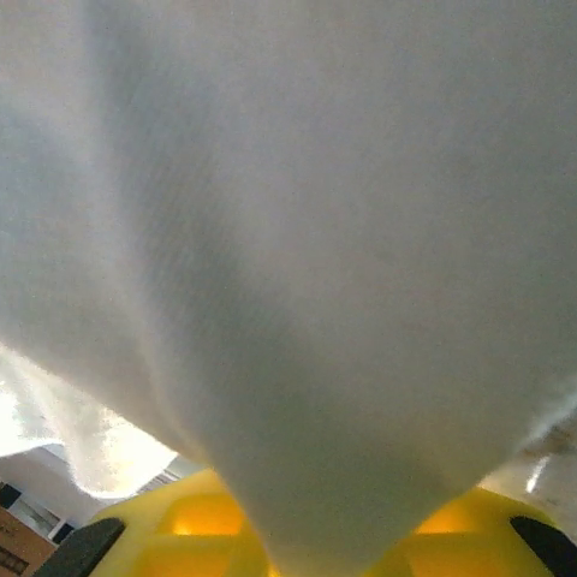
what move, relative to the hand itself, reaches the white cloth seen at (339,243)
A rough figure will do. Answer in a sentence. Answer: Using the gripper's own axes, the move from the fingertips to the white cloth seen at (339,243) is 0 inches to the right, 2 inches up and 1 inch back.
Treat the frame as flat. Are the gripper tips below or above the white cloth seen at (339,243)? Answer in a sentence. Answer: The gripper tips appear below the white cloth seen at (339,243) in the frame.
